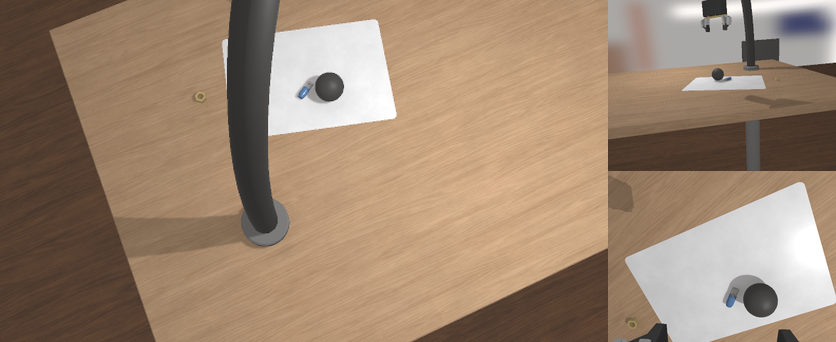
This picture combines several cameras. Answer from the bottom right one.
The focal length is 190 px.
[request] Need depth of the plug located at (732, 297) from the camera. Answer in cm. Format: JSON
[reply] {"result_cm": 35.0}
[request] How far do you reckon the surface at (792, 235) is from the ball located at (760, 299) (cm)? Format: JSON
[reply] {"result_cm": 12.1}
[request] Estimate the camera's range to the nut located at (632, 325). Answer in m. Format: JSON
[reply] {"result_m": 0.388}
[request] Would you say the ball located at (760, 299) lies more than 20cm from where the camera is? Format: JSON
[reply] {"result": true}
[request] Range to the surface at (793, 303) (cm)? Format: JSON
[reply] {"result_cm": 36.5}
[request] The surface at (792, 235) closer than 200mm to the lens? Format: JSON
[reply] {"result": false}
